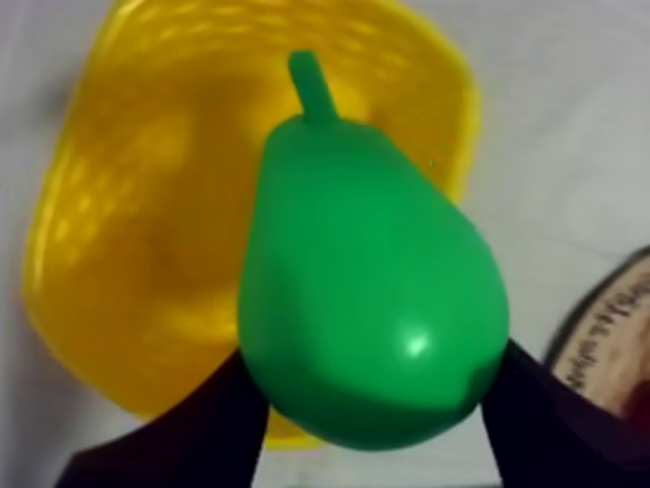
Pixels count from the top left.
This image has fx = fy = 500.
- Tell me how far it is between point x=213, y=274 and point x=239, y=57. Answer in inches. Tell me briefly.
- That's roughly 5.8 inches.
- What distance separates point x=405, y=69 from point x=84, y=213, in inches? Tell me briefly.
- My estimate is 7.8 inches.
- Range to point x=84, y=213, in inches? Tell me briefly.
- Around 10.1 inches.
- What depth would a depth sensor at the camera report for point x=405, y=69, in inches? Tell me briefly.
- Approximately 10.8 inches.
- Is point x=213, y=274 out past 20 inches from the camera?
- No
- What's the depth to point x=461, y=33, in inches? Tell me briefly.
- I'd say 13.6 inches.
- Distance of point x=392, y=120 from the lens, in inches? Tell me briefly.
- The camera is 12.3 inches from point x=392, y=120.
